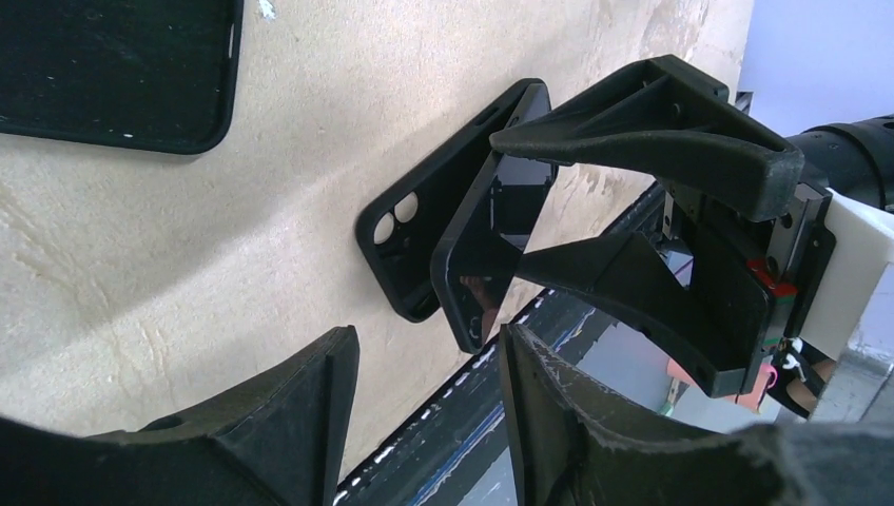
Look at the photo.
The gap from the gripper tips to the black phone case located at column 439, row 179 is around 108mm.
